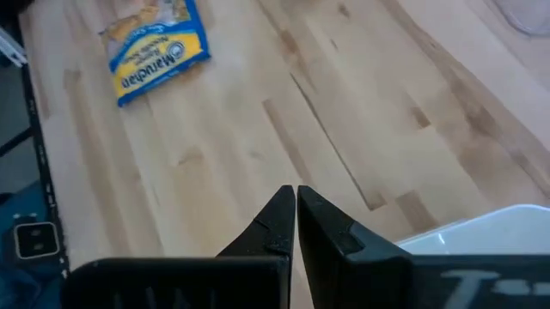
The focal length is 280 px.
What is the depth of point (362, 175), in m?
0.265
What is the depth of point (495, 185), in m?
0.231
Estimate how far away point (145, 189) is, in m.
0.339
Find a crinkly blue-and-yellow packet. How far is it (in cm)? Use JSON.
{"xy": [155, 43], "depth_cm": 33.6}
